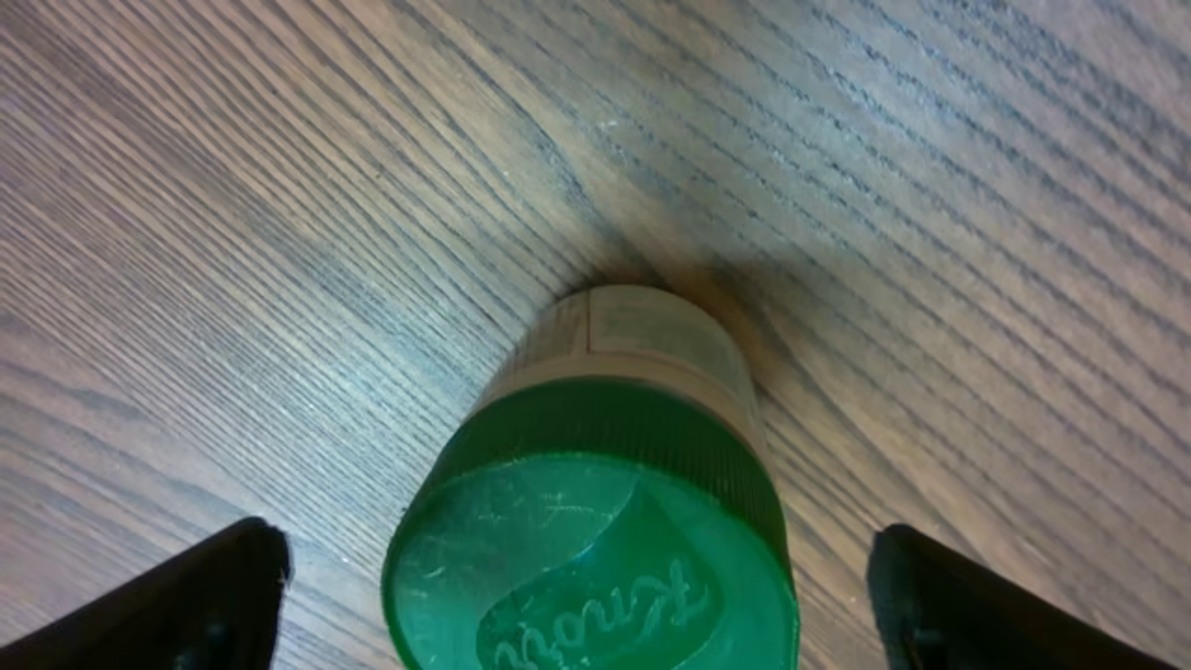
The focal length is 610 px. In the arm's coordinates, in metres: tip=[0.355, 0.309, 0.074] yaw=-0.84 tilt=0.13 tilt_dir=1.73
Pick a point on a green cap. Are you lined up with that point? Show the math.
Green cap: pixel (588, 546)
Spot straight below the gripper: (588, 553)
Error right in the image ≈ 0.002 m
Error up in the image ≈ 0.009 m
Image right, in the arm's axes = (cos(yaw), sin(yaw)) = (cos(-0.84), sin(-0.84)) = (0.667, -0.745)
Image up, in the arm's axes = (-sin(yaw), cos(yaw)) = (0.745, 0.667)
Move = error right × image right + error up × image up = 0.002 × (0.667, -0.745) + 0.009 × (0.745, 0.667) = (0.008, 0.005) m
New position = tip + move = (0.355, 0.309) + (0.008, 0.005) = (0.363, 0.314) m
Distance to move = √(0.008² + 0.005²) = 0.009 m
Lined up (within 0.02 m)? 0.009 < 0.02, so yes
